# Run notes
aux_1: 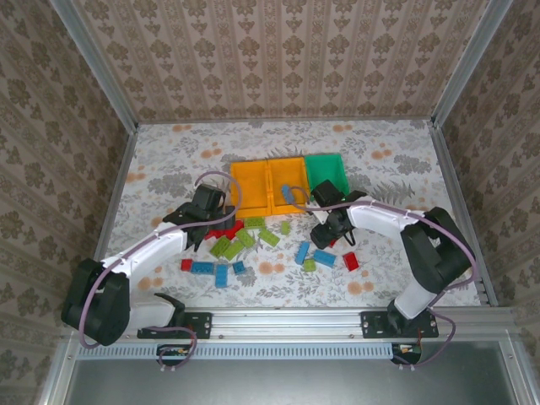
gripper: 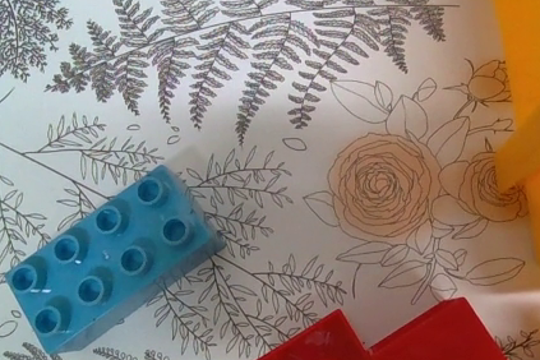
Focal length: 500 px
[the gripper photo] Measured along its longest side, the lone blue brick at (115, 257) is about 63 millimeters.
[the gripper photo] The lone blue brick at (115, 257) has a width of 34 millimeters.
